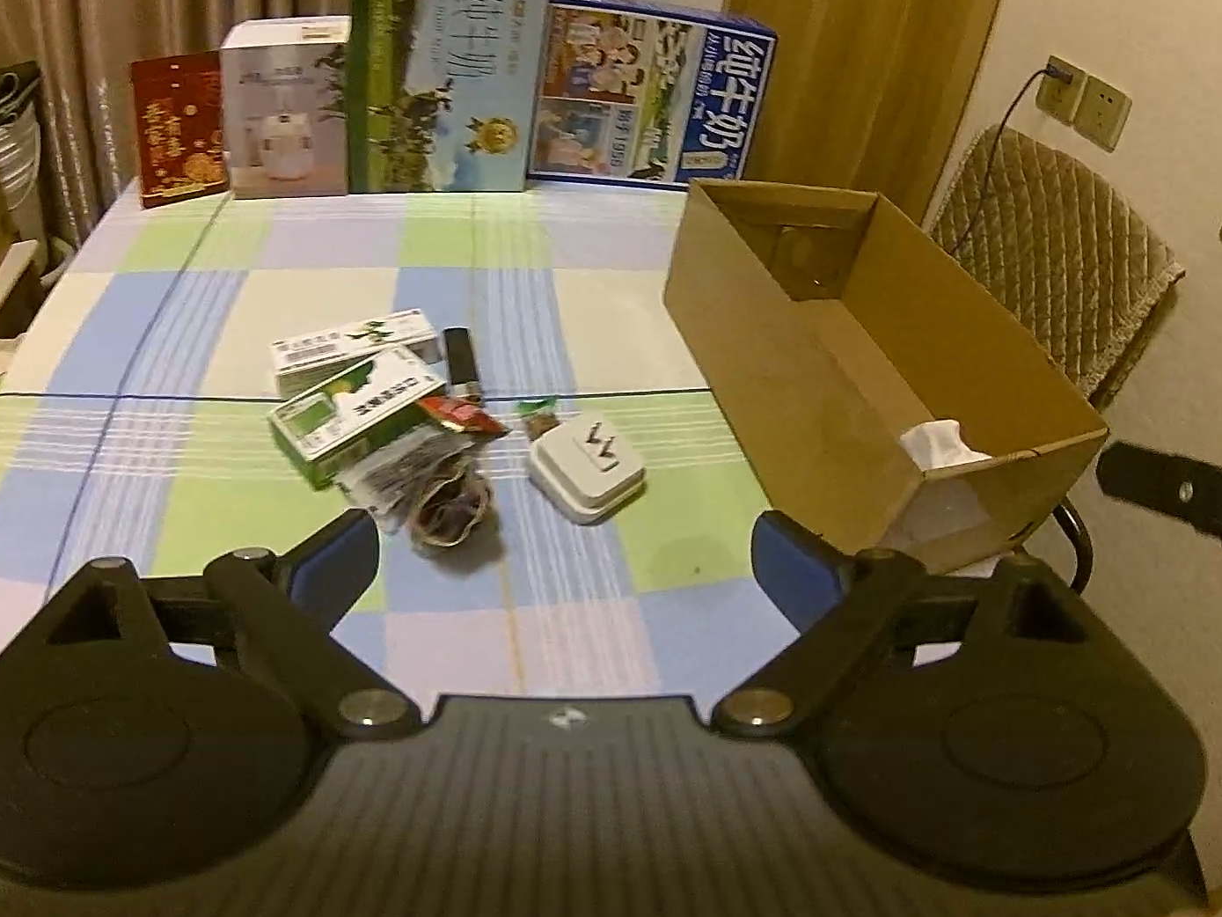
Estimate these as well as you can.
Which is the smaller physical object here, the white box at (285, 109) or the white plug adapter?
The white plug adapter.
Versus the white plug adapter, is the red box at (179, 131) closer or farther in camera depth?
Farther.
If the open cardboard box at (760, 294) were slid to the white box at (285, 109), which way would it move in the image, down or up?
Up.
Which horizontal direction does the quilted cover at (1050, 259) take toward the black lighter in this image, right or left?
Left.
